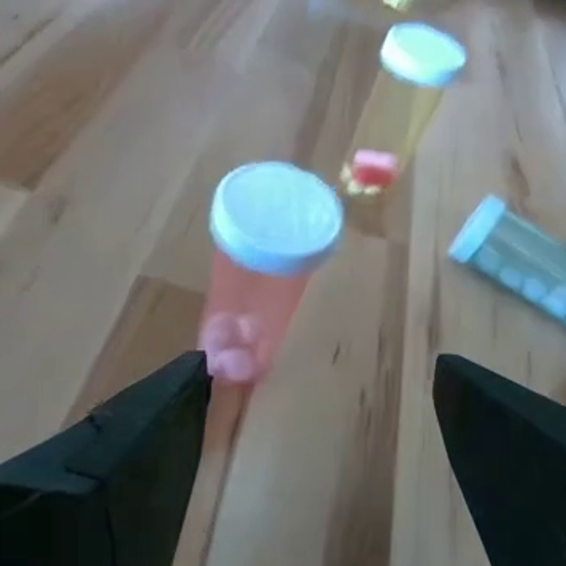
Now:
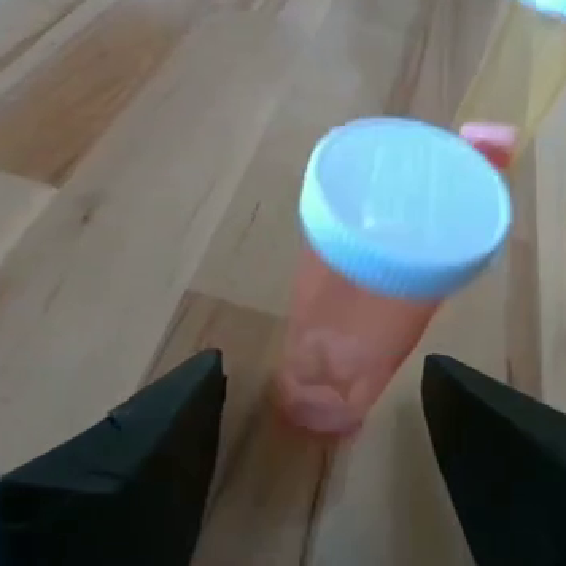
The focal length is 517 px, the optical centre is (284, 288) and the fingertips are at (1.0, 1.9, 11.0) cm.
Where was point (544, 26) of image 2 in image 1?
[406, 86]
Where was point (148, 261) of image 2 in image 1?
[108, 251]
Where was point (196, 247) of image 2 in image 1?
[146, 240]
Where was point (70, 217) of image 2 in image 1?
[43, 216]
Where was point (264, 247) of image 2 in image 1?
[198, 241]
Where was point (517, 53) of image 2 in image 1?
[390, 103]
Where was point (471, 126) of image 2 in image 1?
[362, 152]
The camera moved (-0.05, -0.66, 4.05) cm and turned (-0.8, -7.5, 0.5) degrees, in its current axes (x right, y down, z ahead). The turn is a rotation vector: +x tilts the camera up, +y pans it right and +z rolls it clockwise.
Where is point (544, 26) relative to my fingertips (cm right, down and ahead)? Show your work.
In image 1: (406, 86)
Lens distortion: small
Without the rotation = (406, 86) rotated by (0.8, 7.5, -0.5) degrees = (479, 68)
Shift in x = 479 − 544 = -65 px
Pixels from centre = 479 − 284 = 195 px
Depth = (focal length × move right − pixels from centre × move ahead) ÷ shift = (517 × (-0.05) − 195 × 4.05) ÷ (-65) = (-25.85 − 789.75) ÷ (-65) = -815.6 ÷ (-65) = 12.5 cm
Right of the camera = (x − centre x) × depth ÷ focal length = (544 − 284) × 12.5 ÷ 517 = 6.3 cm
Down from the camera = (y − centre y) × depth ÷ focal length = (26 − 288) × 12.5 ÷ 517 = -6.3 cm
From the fingertips = (right, down, depth) − fingertips = (6.3, -6.3, 12.5) − (1.0, 1.9, 11.0) = (5.3, -8.2, 1.5) cm
Between the fingers? no
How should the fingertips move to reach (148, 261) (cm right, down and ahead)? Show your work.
In image 1: (108, 251)
Lens distortion: small
Without the rotation = (108, 251) rotated by (0.8, 7.5, -0.5) degrees = (180, 246)
Shift in x = 180 − 148 = 32 px
Pixels from centre = 180 − 284 = -104 px
Depth = (focal length × move right − pixels from centre × move ahead) ÷ shift = (517 × (-0.05) − (-104) × 4.05) ÷ 32 = (-25.85 − (-421.2)) ÷ 32 = 395.35 ÷ 32 = 12.4 cm
Right of the camera = (x − centre x) × depth ÷ focal length = (148 − 284) × 12.4 ÷ 517 = -3.3 cm
Down from the camera = (y − centre y) × depth ÷ focal length = (261 − 288) × 12.4 ÷ 517 = -0.6 cm
From the fingertips = (right, down, depth) − fingertips = (-3.3, -0.6, 12.4) − (1.0, 1.9, 11.0) = (-4.3, -2.5, 1.4) cm
Between the fingers? no
